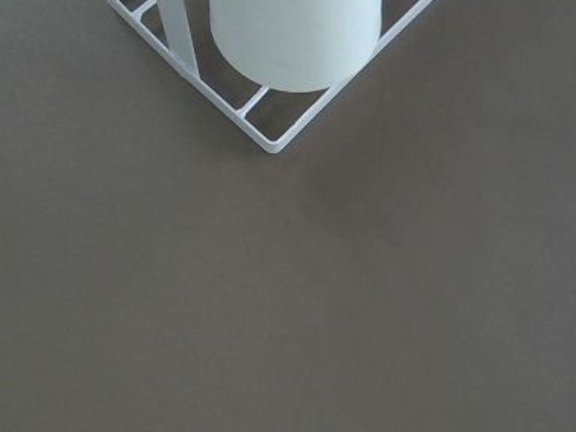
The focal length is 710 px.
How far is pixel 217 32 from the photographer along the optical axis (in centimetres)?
30.6

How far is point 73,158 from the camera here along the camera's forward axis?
38.3cm

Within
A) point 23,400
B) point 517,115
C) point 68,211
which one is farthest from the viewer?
point 517,115

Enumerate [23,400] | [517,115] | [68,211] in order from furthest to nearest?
[517,115], [68,211], [23,400]

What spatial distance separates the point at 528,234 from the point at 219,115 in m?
0.18

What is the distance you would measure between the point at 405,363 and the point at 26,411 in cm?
18.8

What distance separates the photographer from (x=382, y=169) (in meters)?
0.39

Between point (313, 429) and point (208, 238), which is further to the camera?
point (208, 238)

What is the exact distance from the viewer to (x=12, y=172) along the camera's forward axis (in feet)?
1.25

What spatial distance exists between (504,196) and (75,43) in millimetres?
247

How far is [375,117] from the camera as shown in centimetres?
39.6

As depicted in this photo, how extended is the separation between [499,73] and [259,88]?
0.453 feet

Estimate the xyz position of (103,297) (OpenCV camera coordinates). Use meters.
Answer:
(-0.092, 0.042, 0.364)

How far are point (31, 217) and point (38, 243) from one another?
14 millimetres

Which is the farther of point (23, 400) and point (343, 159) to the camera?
point (343, 159)

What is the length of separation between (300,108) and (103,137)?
0.344 feet

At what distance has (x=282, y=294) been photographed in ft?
1.21

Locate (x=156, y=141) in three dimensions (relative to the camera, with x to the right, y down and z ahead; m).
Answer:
(-0.069, -0.039, 0.387)

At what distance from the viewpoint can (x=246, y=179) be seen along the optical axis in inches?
15.10

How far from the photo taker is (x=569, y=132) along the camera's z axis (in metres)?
0.40

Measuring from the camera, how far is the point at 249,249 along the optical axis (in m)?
0.37

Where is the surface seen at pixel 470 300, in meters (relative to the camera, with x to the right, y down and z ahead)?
(0.098, 0.045, 0.370)

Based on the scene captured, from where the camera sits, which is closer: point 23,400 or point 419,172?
point 23,400
